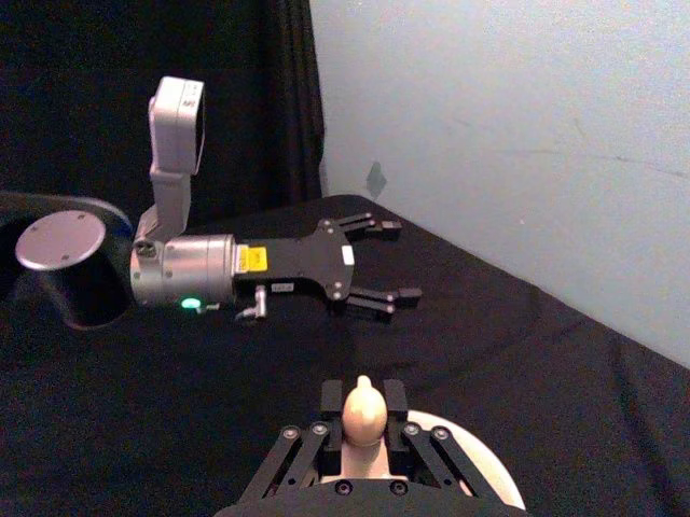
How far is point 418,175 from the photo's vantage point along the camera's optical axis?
0.697 metres

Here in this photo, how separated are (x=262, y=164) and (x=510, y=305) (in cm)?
67.6

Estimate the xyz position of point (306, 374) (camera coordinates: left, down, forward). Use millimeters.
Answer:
(35, 114, 419)

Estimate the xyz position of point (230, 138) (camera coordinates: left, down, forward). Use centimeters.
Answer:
(24.6, -26.4, 92.7)

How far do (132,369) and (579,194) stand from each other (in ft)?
1.670

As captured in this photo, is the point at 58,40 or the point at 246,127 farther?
the point at 246,127

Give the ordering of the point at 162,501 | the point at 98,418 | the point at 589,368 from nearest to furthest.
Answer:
the point at 162,501 < the point at 98,418 < the point at 589,368

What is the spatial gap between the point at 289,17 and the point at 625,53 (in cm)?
65.6

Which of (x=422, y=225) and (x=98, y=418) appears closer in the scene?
(x=98, y=418)

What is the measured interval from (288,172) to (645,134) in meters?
0.713

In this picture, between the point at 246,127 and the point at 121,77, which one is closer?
the point at 121,77

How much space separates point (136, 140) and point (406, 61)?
55.0cm

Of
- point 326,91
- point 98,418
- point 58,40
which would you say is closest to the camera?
point 98,418

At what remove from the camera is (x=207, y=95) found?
0.872 metres

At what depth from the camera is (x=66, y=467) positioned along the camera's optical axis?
32.5 cm

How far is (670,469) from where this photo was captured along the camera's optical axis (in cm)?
31.2

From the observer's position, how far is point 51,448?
0.341 meters

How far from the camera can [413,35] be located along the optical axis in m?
0.619

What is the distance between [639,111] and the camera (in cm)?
38.9

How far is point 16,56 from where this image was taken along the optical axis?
70.8 cm

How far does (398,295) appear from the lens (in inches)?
13.23

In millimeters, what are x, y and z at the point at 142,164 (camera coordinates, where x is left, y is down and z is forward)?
(409, -194, 865)

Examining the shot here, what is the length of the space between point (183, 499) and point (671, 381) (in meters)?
0.428
